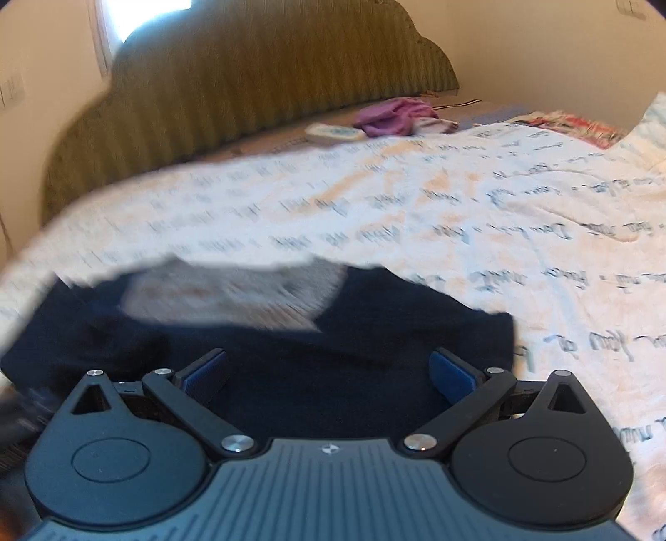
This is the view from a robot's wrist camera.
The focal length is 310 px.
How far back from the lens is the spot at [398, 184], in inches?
13.3 inches.
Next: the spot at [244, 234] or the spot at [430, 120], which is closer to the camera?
The spot at [244, 234].
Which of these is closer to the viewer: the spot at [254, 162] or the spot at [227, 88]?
The spot at [254, 162].
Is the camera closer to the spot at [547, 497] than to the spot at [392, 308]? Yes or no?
Yes.
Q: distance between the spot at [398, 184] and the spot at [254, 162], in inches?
11.2 inches.
